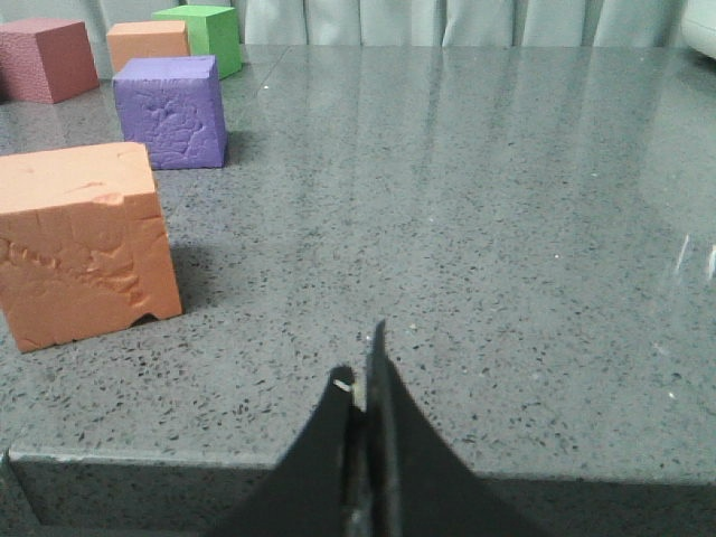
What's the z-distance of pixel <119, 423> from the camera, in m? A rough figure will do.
Close to 0.19 meters.
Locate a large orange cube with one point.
<82, 250>
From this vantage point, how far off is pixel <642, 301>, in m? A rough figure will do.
Close to 0.25 meters.
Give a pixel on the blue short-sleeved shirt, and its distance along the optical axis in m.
There isn't a blue short-sleeved shirt in this view.
